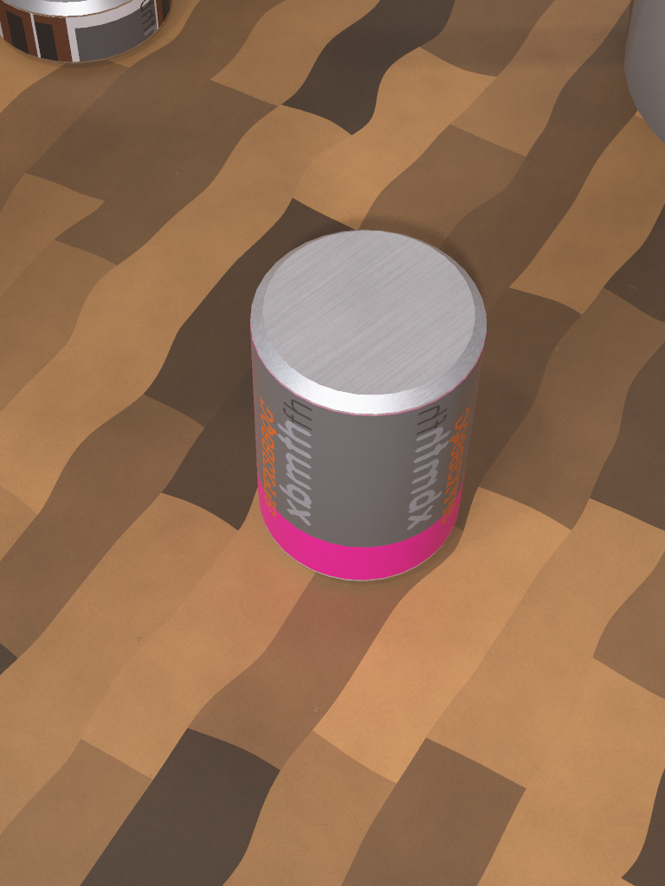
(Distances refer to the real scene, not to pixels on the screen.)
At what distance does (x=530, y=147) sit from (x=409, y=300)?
8.66 inches

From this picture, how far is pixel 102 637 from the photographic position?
1.748 ft

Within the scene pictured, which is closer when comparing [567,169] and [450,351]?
[450,351]

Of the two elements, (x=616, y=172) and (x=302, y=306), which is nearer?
(x=302, y=306)

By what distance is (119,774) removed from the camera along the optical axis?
504 millimetres

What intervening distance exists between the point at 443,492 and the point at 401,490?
2.5cm

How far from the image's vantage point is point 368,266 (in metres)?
0.486

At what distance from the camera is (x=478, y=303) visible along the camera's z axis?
0.480m

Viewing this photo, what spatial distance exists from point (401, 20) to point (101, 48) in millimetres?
141

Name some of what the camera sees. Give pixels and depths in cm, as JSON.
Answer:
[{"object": "can", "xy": [364, 400], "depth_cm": 45.7}]

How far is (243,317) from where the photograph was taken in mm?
614

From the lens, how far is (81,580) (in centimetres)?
54.5

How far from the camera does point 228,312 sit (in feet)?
2.020

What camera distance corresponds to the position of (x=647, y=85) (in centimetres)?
66.9

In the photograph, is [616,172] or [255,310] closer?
[255,310]

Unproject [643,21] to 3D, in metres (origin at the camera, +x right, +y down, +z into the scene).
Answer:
(0.134, -0.181, 0.658)

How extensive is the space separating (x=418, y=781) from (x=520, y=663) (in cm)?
5.7

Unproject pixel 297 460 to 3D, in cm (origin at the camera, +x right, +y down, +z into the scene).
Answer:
(-1.1, 0.6, 49.2)
